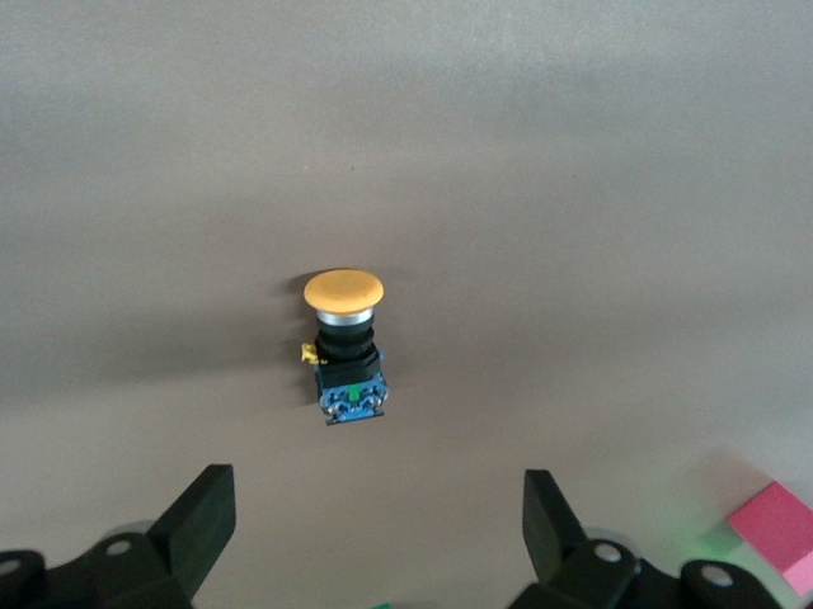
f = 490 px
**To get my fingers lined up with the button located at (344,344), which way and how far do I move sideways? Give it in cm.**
2.2 cm left

